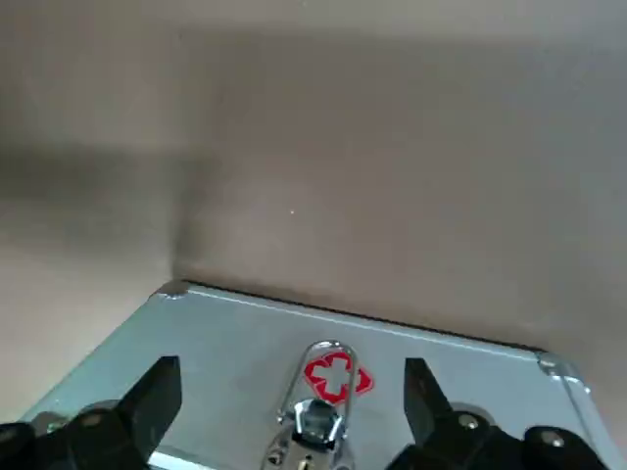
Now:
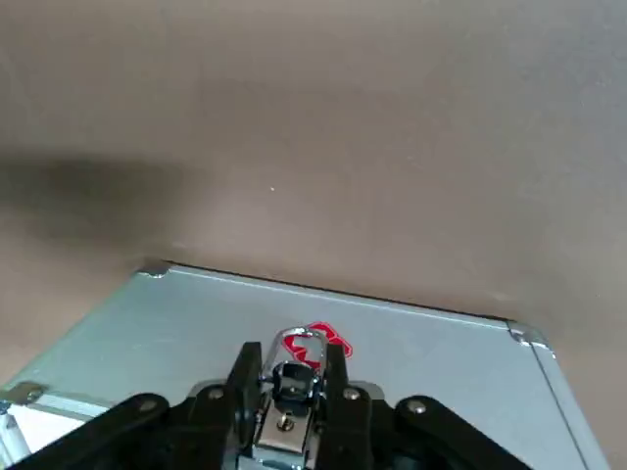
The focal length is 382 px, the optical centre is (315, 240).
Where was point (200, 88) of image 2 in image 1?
[219, 111]
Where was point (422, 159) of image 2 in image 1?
[449, 184]
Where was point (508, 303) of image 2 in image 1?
[538, 331]
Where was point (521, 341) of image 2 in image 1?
[552, 374]
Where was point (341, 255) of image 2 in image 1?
[362, 279]
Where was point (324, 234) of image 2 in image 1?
[345, 258]
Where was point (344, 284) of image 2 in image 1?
[365, 308]
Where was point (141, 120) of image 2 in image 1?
[160, 143]
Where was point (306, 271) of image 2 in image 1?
[325, 294]
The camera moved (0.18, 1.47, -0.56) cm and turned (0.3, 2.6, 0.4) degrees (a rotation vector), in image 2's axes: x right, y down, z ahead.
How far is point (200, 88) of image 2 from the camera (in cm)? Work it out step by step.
In image 1: (219, 111)
Lens distortion: small
Without the rotation = (219, 111) rotated by (-0.3, -2.6, -0.4) degrees = (200, 112)
Disparity in y = 112 - 88 = 24 px
Pixels from centre = 112 - 240 = -128 px
Depth = (focal length · move down - pixels from centre · move ahead) / disparity = (382 · 1.47 - (-128) · (-0.56)) / 24 = (561.54 - 71.68) / 24 = 489.86 / 24 = 20.4 cm
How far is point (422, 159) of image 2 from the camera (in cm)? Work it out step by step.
In image 1: (449, 184)
Lens distortion: small
Without the rotation = (449, 184) rotated by (-0.3, -2.6, -0.4) degrees = (429, 186)
Disparity in y = 186 - 159 = 27 px
Pixels from centre = 186 - 240 = -54 px
Depth = (focal length · move down - pixels from centre · move ahead) / disparity = (382 · 1.47 - (-54) · (-0.56)) / 27 = (561.54 - 30.24) / 27 = 531.3 / 27 = 19.7 cm
